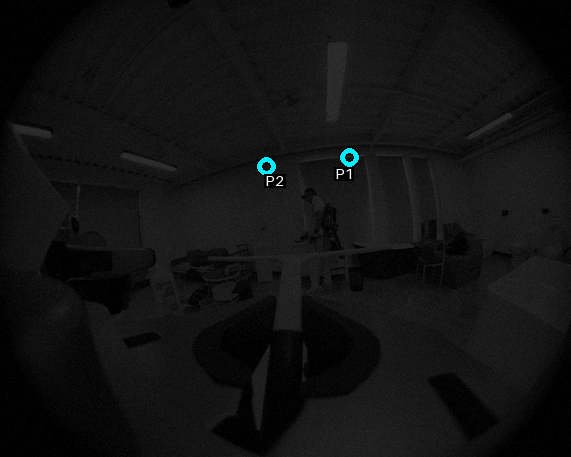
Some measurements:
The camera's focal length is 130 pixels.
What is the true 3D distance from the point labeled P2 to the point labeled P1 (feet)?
7
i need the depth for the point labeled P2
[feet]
10
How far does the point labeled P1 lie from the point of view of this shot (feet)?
9
